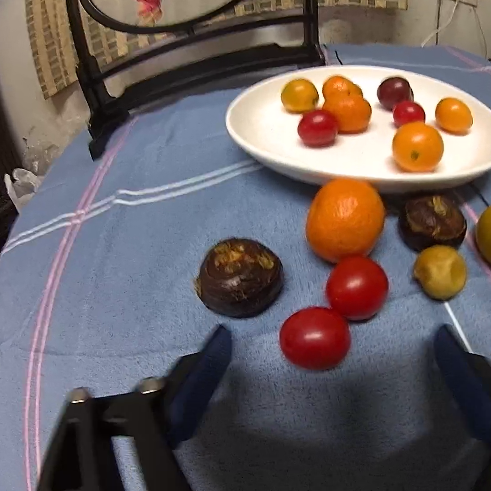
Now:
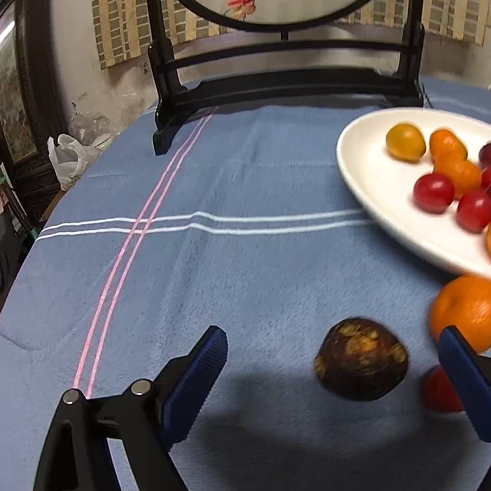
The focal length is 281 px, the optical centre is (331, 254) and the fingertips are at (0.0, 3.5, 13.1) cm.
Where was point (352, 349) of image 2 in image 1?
[219, 262]
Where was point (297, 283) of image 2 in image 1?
[193, 228]
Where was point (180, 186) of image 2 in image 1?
[109, 178]
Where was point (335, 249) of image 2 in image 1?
[227, 194]
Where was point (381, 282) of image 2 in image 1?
[266, 211]
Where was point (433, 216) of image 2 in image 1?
[322, 149]
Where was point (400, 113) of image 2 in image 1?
[297, 73]
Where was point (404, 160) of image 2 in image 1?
[300, 112]
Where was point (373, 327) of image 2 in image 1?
[243, 242]
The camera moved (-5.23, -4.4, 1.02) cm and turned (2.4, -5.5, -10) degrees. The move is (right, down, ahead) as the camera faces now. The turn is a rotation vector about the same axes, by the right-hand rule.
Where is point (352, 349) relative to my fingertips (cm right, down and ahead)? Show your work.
Same point in image 1: (219, 262)
Lens distortion: small
Without the rotation = (219, 262) rotated by (-2.4, 5.5, 10) degrees = (248, 257)
Parallax in x = 248 - 352 = -104 px
Pixels from centre = 248 - 331 = -83 px
Depth = (focal length * move right - pixels from centre * move ahead) / parallax = (281 * (-5.23) - (-83) * 1.02) / (-104) = (-1469.63 - (-84.66)) / (-104) = -1384.97 / (-104) = 13.3 cm
Right of the camera ~ 1.0 cm
Down from the camera ~ 4.7 cm
From the fingertips = (right, down, depth) - fingertips = (1.0, 4.7, 13.3) - (0.0, 3.5, 13.1) = (1.0, 1.2, 0.2) cm
Between the fingers? maybe
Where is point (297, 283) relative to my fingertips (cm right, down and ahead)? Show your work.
Same point in image 1: (193, 228)
Lens distortion: too large to triangulate
Estimated depth ~ 17.5 cm
Right of the camera = (x - centre x) * depth / focal length = (297 - 331) * 17.5 / 281 = -2.1 cm
Down from the camera = (y - centre y) * depth / focal length = (283 - 254) * 17.5 / 281 = 1.8 cm
From the fingertips = (right, down, depth) - fingertips = (-2.1, 1.8, 17.5) - (0.0, 3.5, 13.1) = (-2.1, -1.7, 4.4) cm
Between the fingers? no
